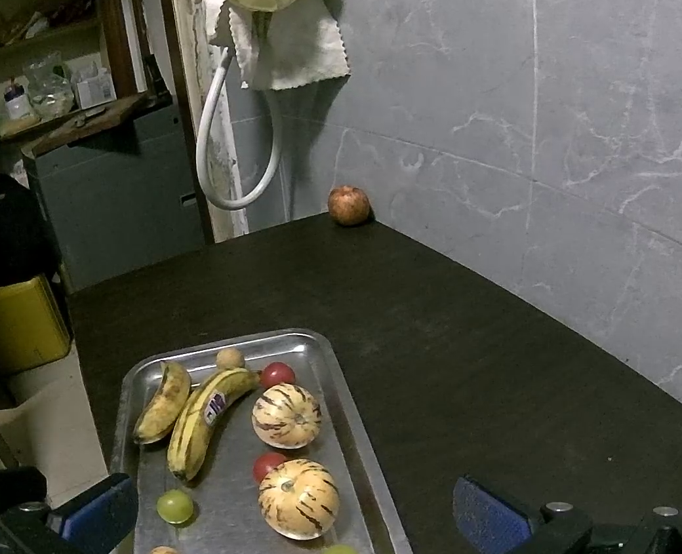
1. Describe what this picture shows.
A metal tray of assorted fruit sits on a dark surface beside a grey marbled wall, with gripper parts visible at the bottom edge and a cluttered area in the background.
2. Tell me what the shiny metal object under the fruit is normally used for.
It is normally used for holding, carrying or serving food and other items.
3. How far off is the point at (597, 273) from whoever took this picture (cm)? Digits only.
46.3
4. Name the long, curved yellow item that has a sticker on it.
A banana
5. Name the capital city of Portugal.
Lisbon
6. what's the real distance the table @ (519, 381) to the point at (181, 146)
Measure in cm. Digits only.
114.7
